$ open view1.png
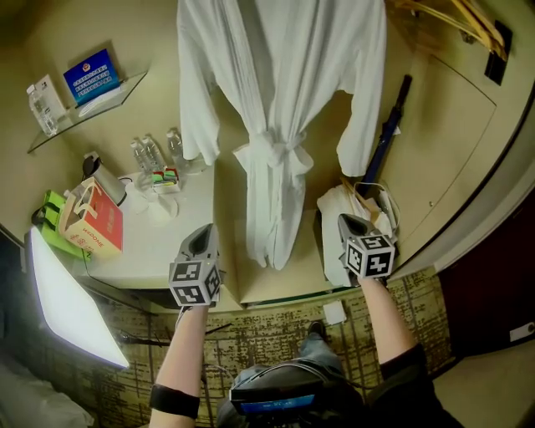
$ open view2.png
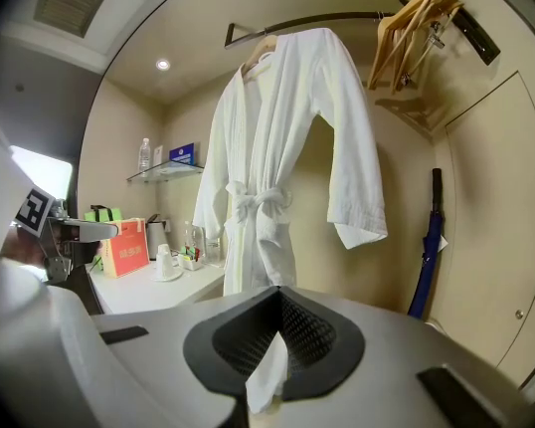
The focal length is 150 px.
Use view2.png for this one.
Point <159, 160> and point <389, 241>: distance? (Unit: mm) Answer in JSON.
{"estimate_mm": 1357}

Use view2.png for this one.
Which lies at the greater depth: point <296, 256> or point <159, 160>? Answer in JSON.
{"estimate": "point <159, 160>"}

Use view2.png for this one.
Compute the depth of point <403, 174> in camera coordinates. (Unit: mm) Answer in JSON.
{"estimate_mm": 448}

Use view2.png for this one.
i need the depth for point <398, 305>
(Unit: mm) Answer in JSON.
{"estimate_mm": 470}

